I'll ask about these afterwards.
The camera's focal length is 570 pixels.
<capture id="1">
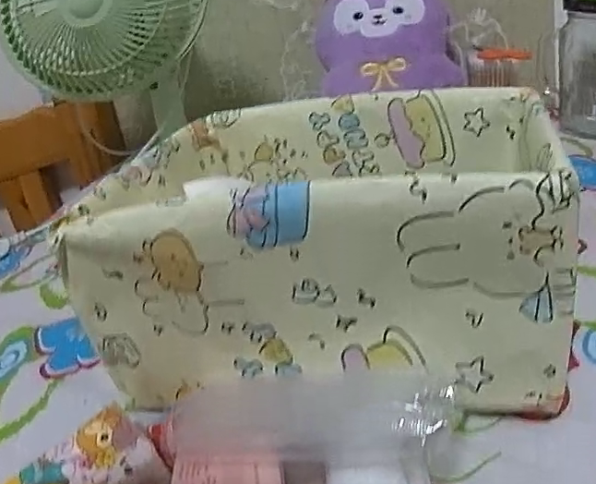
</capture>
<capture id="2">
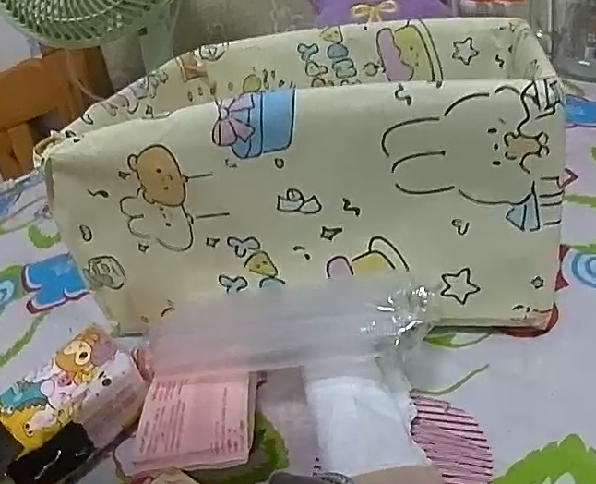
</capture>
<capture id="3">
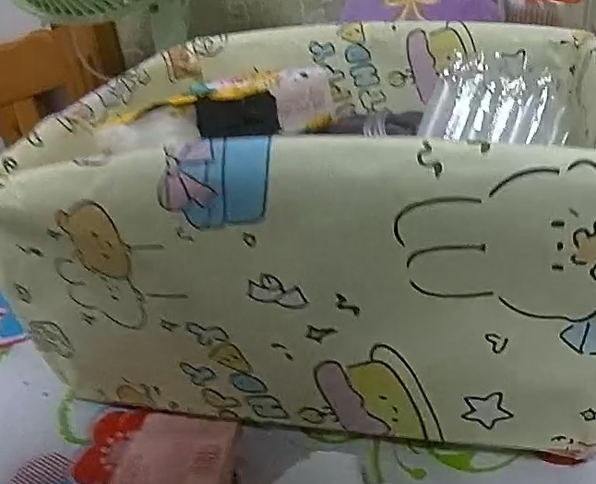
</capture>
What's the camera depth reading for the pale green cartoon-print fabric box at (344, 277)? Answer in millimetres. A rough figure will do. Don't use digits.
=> One hundred thirty-one millimetres.
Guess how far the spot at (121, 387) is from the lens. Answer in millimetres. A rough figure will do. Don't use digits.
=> One hundred eighty-eight millimetres.
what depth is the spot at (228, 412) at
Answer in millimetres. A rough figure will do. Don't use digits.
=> One hundred seventy-seven millimetres.
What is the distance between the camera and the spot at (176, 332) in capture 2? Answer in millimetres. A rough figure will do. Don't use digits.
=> Two hundred four millimetres.
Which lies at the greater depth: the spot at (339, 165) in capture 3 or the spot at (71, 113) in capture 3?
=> The spot at (71, 113) in capture 3.
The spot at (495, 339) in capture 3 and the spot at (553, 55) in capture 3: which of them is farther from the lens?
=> The spot at (553, 55) in capture 3.
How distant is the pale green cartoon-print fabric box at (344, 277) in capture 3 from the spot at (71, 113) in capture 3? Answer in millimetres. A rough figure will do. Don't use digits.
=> One hundred forty-one millimetres.
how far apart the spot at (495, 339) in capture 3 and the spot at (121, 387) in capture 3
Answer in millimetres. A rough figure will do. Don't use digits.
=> One hundred twenty-eight millimetres.
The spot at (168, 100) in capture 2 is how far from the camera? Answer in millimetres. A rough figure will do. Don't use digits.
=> Three hundred two millimetres.
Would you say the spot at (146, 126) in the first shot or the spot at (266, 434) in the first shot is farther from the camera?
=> The spot at (146, 126) in the first shot.
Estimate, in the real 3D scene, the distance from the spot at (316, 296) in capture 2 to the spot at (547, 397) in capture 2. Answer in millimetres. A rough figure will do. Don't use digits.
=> Eighty-eight millimetres.
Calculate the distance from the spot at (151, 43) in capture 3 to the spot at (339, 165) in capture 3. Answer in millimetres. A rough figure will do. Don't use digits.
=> Six hundred forty-six millimetres.
